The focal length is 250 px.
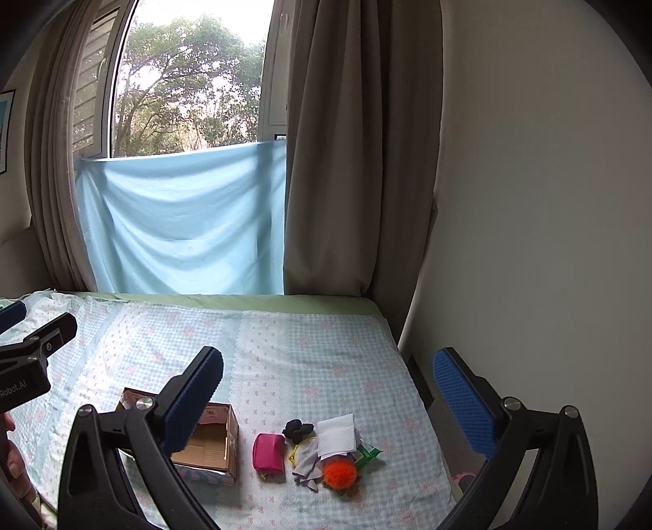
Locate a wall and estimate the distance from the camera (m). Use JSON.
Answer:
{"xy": [529, 245], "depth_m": 0.438}

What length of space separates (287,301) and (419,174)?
0.72 meters

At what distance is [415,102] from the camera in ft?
2.27

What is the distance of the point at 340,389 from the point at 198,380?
648 mm

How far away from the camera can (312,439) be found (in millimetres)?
512

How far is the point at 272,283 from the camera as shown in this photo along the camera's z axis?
1.26 m

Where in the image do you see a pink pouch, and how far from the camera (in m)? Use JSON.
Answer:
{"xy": [269, 453], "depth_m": 0.451}

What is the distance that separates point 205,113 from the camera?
845mm

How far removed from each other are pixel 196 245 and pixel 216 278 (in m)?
0.20

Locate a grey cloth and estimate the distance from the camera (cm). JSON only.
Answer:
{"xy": [308, 461], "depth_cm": 45.2}

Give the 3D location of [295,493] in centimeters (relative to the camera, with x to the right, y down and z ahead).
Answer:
(-6.9, 46.8, 39.5)

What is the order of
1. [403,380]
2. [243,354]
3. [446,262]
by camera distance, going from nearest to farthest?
[403,380] → [243,354] → [446,262]

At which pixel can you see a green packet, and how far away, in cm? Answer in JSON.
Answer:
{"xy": [369, 453], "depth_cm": 46.5}

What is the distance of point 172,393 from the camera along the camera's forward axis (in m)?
0.07

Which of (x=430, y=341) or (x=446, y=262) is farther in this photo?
(x=430, y=341)

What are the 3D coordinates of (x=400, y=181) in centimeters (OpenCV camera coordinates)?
(27.2, -36.1, 84.4)

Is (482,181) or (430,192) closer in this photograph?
(482,181)

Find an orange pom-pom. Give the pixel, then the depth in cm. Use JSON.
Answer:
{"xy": [340, 471], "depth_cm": 40.3}

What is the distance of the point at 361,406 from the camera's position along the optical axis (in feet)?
2.02

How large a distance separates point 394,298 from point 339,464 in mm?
762

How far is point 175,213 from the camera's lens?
1.01m

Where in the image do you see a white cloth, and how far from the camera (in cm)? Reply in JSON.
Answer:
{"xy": [336, 436], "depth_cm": 46.5}

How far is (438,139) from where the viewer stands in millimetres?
739
